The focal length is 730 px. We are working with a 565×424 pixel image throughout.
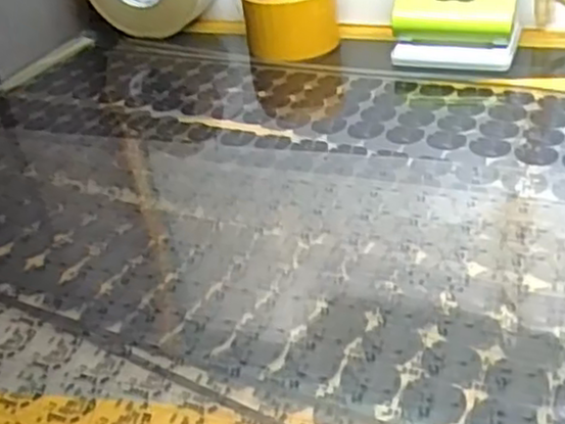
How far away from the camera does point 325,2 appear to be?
0.655m

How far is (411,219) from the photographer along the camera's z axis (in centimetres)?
43.5

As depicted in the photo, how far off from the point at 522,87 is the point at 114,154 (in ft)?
1.035

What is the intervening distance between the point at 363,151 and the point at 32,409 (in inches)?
10.72

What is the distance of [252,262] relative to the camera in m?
0.420

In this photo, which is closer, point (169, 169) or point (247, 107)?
point (169, 169)

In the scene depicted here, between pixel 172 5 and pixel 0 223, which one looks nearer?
pixel 0 223

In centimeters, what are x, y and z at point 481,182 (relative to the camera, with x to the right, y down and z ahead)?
(12.5, -1.9, 46.1)

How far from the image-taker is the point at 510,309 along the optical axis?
369 millimetres

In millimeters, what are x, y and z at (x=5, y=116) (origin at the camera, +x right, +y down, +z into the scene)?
(-237, -81, 619)

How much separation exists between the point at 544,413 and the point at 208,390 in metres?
0.147

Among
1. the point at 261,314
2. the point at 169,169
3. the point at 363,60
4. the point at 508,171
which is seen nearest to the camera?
the point at 261,314

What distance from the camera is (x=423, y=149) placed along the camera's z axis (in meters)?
0.502

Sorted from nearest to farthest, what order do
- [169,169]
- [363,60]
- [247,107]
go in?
[169,169], [247,107], [363,60]

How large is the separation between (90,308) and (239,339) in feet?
0.295

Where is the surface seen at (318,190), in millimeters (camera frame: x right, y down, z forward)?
(23, -14, 471)

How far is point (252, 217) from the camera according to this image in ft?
1.497

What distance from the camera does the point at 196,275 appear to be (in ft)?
1.369

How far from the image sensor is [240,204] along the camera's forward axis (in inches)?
18.51

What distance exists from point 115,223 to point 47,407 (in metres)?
0.148

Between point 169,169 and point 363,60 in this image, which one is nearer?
point 169,169

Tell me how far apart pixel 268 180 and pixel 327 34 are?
0.235 m

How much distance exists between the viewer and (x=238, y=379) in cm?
34.8
